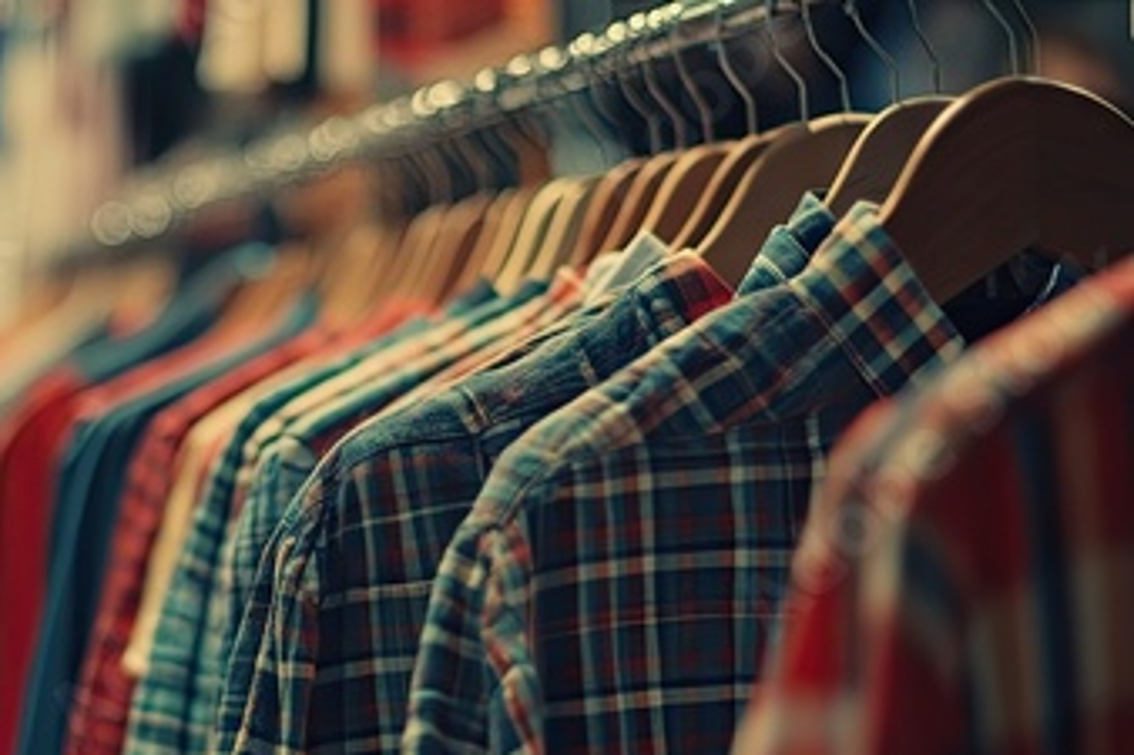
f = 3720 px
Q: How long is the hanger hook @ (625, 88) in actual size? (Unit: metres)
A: 0.12
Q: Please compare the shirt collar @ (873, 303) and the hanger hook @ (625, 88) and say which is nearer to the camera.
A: shirt collar
